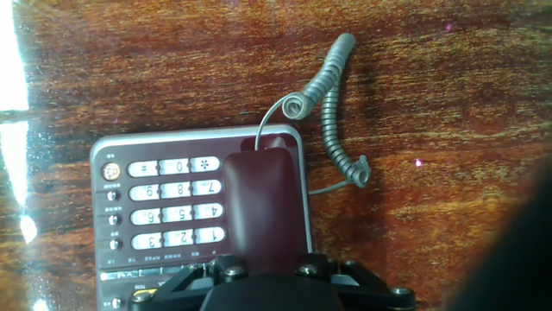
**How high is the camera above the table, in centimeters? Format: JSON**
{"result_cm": 33.4}

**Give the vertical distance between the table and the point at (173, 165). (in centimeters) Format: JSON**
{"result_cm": 3.2}

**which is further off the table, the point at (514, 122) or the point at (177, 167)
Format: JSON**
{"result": "point at (177, 167)"}

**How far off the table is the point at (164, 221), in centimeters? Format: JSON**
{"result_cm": 4.0}

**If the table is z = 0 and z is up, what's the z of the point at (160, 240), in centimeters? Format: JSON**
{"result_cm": 4.2}

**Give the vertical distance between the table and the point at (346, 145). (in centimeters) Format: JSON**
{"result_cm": 0.0}

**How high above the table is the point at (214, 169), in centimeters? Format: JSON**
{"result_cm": 3.3}

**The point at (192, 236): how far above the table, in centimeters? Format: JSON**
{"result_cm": 4.2}

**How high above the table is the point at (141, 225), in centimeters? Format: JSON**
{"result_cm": 4.0}

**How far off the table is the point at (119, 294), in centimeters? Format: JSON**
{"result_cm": 5.0}

